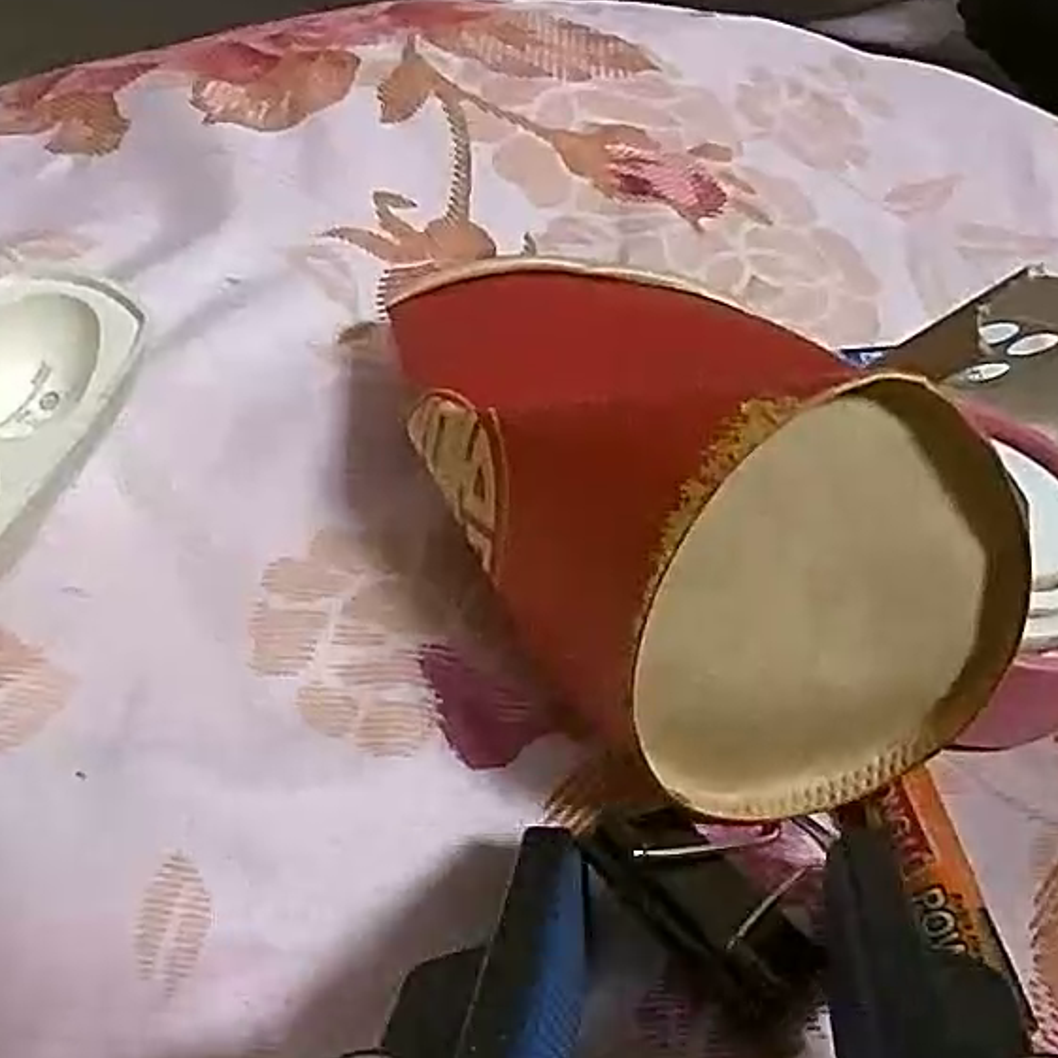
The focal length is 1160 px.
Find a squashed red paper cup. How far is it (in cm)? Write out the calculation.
Location: (755, 551)
Edge pixels: (508, 611), (928, 386)
Apparent size = sqrt((928 - 508)^2 + (611 - 386)^2) = 476 px
Actual size ≈ 5.1 cm
Distance from the camera = focal length * actual size / apparent size = 1160 * 5.1 / 476 = 12.4 cm
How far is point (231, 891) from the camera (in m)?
0.110
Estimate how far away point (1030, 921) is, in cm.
13.7
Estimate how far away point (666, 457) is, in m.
0.116
